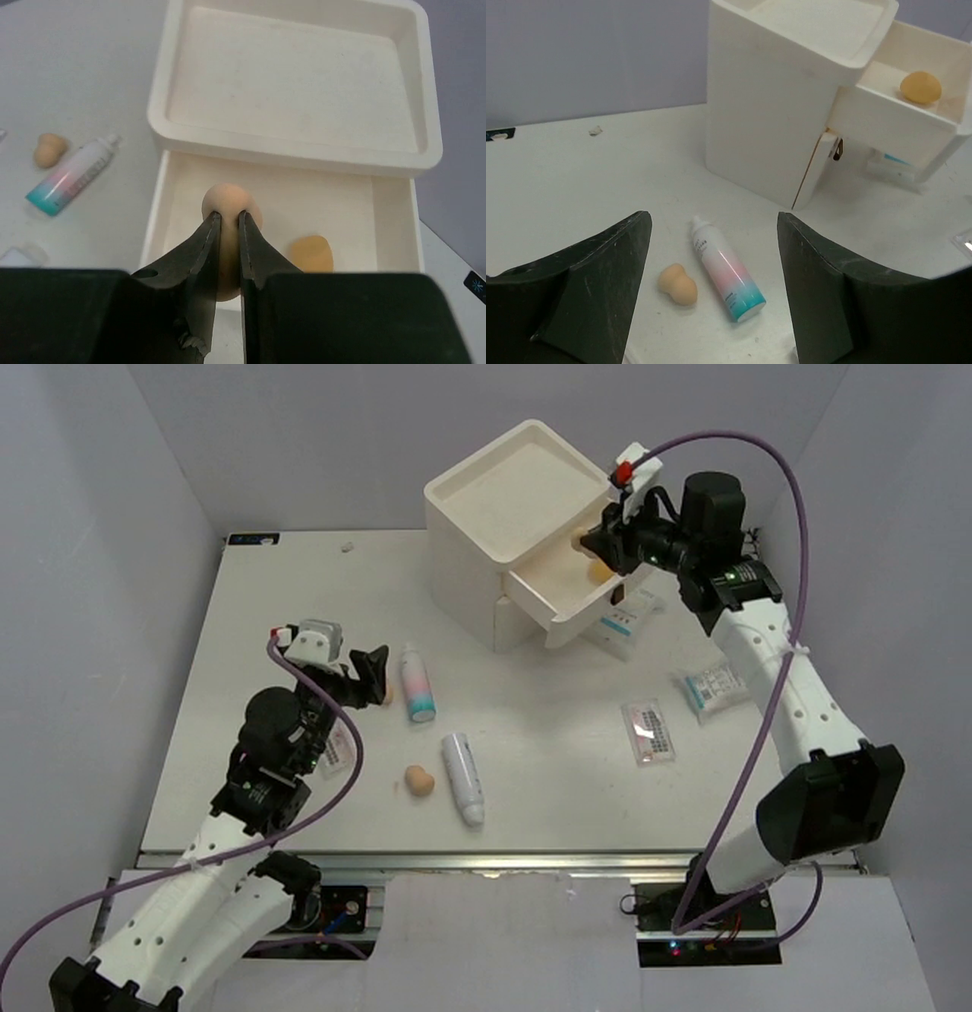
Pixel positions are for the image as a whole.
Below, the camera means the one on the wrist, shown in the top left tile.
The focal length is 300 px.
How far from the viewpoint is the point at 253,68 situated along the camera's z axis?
301 millimetres

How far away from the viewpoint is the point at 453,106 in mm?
381

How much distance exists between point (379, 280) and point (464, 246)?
0.598 meters

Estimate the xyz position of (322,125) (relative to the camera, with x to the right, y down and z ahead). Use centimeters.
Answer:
(7.6, -5.8, 28.4)

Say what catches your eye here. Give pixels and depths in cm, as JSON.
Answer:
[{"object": "tan egg-shaped sponge", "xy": [230, 199], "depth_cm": 14.7}]

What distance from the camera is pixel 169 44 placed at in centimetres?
27.3

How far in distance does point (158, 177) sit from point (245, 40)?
176 millimetres

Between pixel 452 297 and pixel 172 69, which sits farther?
pixel 452 297

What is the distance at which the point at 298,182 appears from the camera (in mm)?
338

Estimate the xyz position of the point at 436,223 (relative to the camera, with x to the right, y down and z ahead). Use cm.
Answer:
(33.9, 6.5, 51.7)

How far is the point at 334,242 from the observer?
12.67 inches

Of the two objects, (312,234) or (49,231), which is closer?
(312,234)

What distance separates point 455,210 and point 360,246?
0.259 metres

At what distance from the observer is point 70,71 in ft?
1.841

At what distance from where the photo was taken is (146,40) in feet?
2.024

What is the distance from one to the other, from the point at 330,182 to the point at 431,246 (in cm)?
30.0

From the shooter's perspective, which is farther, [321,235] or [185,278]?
[321,235]

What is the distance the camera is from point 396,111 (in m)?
0.304
